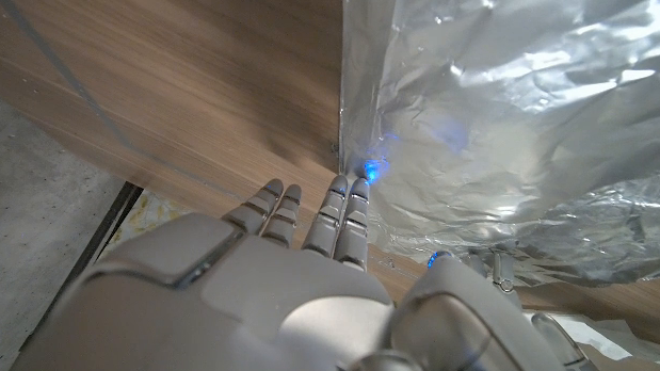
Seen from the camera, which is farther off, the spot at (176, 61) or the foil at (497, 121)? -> spot at (176, 61)
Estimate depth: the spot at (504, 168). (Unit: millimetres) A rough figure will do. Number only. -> 138
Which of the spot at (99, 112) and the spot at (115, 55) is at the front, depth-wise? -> spot at (115, 55)
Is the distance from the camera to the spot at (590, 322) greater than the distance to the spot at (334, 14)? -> Yes
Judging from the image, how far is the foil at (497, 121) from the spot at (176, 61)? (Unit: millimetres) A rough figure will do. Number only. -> 202
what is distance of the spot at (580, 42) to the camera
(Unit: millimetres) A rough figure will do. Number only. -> 87
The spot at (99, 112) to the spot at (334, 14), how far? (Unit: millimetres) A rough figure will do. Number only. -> 328
